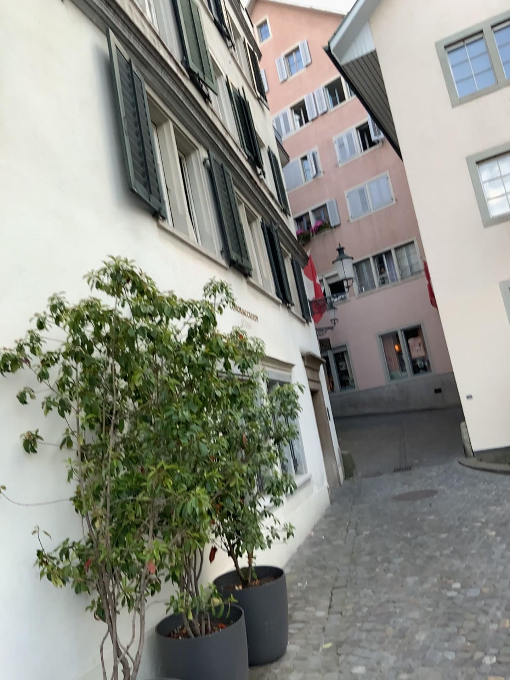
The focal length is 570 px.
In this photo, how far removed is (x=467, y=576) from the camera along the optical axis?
479cm

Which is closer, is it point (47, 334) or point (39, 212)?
point (47, 334)

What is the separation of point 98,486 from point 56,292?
48.2 inches

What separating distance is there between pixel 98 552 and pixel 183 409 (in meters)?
0.76

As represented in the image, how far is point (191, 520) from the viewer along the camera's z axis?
2.56 meters

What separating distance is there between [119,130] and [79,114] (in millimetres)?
535

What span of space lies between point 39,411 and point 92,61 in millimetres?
2941

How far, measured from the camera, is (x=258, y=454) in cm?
355

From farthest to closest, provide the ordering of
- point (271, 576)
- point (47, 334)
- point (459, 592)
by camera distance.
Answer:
point (459, 592) > point (271, 576) > point (47, 334)

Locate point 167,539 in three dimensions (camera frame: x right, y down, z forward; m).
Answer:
(-0.40, 0.92, 2.60)

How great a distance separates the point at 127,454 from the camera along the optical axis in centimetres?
275

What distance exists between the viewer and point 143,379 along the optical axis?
2.70m

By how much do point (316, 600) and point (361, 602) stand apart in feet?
1.27

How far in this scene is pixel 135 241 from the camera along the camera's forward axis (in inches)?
177

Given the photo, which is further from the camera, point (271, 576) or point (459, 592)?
point (459, 592)

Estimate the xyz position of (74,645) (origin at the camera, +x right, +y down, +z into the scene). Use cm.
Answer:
(-93, 158, 293)

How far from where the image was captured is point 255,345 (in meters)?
3.34

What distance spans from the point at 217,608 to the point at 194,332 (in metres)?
1.82

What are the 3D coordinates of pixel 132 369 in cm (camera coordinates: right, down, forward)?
(-58, 15, 269)

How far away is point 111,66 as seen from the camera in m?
4.72

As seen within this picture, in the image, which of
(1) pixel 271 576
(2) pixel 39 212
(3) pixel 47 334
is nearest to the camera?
(3) pixel 47 334

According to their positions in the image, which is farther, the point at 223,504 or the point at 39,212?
the point at 39,212

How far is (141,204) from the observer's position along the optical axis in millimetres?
4707
